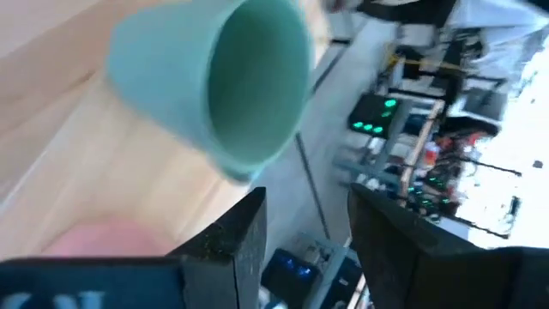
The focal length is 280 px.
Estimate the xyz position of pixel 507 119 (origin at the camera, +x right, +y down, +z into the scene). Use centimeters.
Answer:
(272.8, -39.9, 319.9)

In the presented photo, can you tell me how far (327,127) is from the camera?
2760mm

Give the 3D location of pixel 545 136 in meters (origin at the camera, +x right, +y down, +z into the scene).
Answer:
(3.004, -0.189, 3.040)

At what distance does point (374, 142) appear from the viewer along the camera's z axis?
3.362m

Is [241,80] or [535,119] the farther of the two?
[535,119]

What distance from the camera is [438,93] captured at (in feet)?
11.059

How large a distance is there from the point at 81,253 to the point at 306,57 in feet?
0.624

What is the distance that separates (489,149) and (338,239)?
228.0 centimetres

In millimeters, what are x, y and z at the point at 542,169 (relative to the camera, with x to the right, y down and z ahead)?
(2920, 168, 2982)

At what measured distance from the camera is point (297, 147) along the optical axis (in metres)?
2.401

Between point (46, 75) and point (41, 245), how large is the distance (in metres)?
0.175

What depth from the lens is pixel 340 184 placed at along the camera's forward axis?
3.579 meters

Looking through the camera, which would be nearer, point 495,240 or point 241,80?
point 241,80

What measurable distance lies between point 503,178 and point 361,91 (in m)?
1.866

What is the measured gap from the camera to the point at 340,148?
3230mm

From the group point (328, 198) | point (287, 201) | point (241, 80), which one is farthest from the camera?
point (328, 198)

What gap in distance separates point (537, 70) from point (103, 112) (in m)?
4.230

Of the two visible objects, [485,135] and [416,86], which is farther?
[416,86]

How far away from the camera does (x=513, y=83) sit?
2983 mm

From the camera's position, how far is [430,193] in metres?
3.154

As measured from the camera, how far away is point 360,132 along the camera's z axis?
3.227m

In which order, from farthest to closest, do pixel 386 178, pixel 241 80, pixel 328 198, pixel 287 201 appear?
pixel 328 198
pixel 386 178
pixel 287 201
pixel 241 80

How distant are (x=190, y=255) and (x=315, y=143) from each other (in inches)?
103.56
